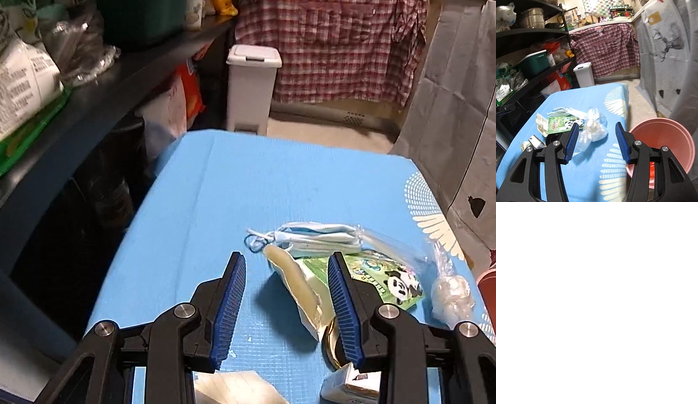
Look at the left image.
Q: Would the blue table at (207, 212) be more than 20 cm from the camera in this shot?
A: Yes
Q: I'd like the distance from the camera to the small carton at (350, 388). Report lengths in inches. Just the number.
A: 5.7
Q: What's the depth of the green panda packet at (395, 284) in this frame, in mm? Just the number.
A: 249
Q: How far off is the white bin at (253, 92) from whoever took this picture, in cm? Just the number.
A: 94.8
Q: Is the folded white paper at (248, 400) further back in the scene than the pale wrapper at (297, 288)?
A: No
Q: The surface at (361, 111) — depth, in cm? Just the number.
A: 122.1
